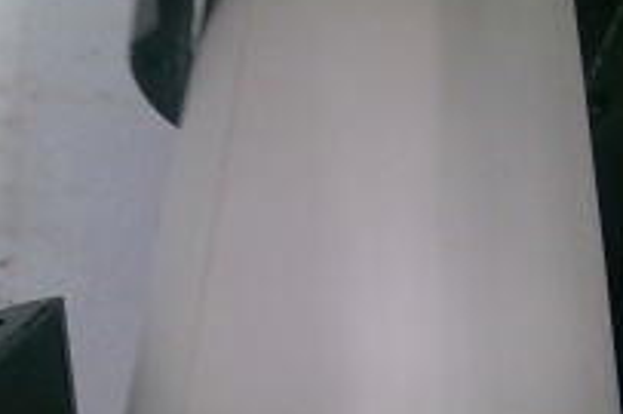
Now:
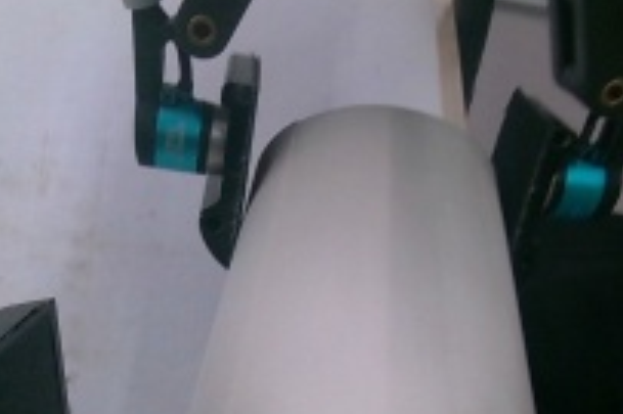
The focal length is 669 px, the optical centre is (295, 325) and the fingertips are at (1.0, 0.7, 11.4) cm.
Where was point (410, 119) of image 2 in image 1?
out of view
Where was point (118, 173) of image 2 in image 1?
out of view
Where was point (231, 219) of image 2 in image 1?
[177, 54]
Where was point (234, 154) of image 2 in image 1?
out of view
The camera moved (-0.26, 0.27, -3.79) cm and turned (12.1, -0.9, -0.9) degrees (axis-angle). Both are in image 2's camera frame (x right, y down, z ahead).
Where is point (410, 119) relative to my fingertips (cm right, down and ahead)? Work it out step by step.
In image 1: out of view, so can't triangulate
Depth by eye ≈ 13.1 cm
Right of the camera = (x − centre x) × depth / focal length = (410 − 295) × 13.1 / 669 = 2.3 cm
Down from the camera = (y − centre y) × depth / focal length = (119 − 325) × 13.1 / 669 = -4.0 cm
From the fingertips = (right, down, depth) − fingertips = (2.3, -4.0, 13.1) − (1.0, 0.7, 11.4) = (1.3, -4.7, 1.7) cm
Between the fingers? no
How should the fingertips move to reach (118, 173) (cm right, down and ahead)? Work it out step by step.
In image 1: out of view, so can't triangulate
Depth by eye ≈ 26.5 cm
Right of the camera = (x − centre x) × depth / focal length = (118 − 295) × 26.5 / 669 = -7.0 cm
Down from the camera = (y − centre y) × depth / focal length = (173 − 325) × 26.5 / 669 = -6.0 cm
From the fingertips = (right, down, depth) − fingertips = (-7.0, -6.0, 26.5) − (1.0, 0.7, 11.4) = (-8.0, -6.7, 15.1) cm
Between the fingers? no
